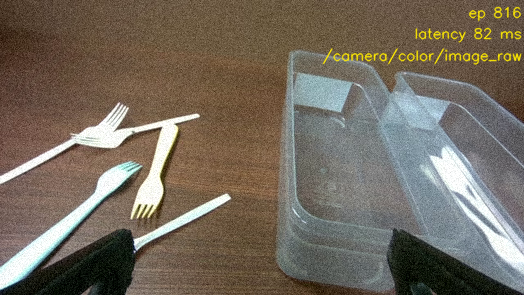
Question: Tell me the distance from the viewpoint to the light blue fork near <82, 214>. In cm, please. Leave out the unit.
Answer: 25.3

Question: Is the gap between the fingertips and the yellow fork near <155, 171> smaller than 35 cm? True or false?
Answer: True.

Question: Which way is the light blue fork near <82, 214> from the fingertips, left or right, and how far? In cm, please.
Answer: left: 17.3

